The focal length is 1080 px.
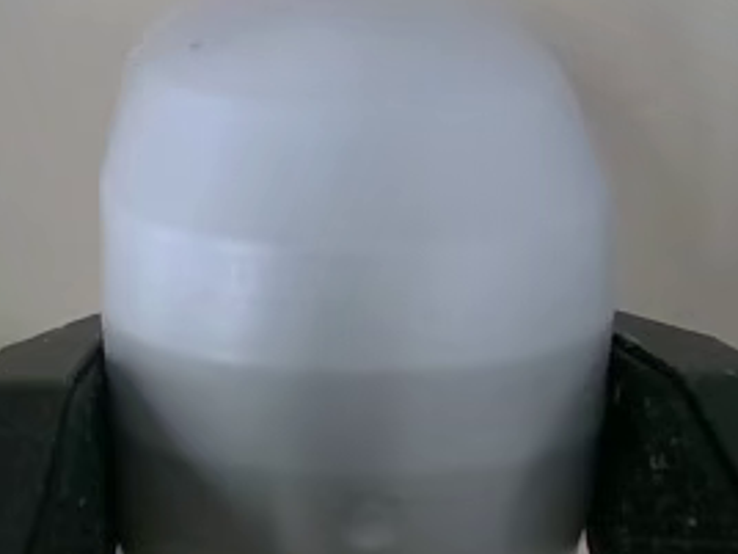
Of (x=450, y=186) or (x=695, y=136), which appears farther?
(x=695, y=136)

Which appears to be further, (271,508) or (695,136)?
(695,136)

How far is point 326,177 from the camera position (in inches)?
2.97

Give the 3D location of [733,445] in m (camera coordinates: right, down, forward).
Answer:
(0.023, 0.011, 0.071)

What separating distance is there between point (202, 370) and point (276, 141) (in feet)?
0.056

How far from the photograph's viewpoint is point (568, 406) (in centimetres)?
8.2

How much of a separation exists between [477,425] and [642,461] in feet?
0.043

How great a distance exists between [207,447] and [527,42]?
43 mm

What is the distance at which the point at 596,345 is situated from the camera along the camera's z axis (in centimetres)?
8.4

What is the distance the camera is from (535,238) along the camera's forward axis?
0.079m

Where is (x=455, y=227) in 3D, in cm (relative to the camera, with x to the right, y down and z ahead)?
(0.6, -0.3, 7.6)

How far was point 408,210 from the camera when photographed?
0.075 m

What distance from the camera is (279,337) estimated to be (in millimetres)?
74

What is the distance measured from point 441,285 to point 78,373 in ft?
0.090

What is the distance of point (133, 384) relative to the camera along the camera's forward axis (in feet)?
0.262

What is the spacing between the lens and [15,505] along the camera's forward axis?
2.51 inches

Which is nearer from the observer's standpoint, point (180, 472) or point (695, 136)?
point (180, 472)

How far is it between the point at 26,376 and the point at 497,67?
4.2 cm

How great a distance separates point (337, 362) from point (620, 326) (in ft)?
0.091

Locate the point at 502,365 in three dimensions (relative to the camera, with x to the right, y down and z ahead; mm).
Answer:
(9, 6, 78)

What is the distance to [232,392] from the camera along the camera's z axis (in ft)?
0.248
